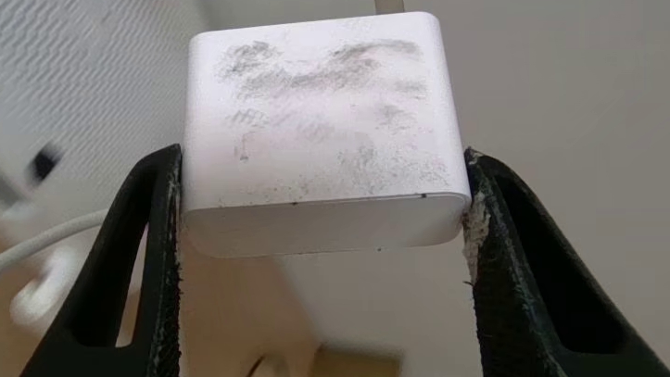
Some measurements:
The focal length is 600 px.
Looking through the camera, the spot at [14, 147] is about 180 millimetres away.
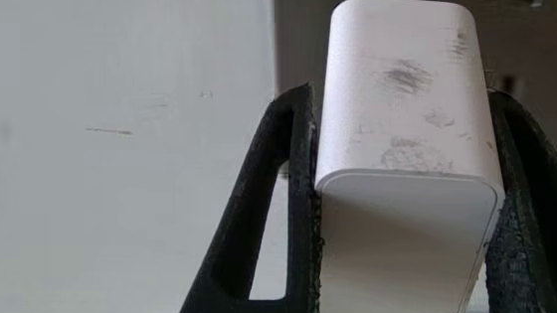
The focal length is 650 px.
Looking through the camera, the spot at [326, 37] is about 154 millimetres away.
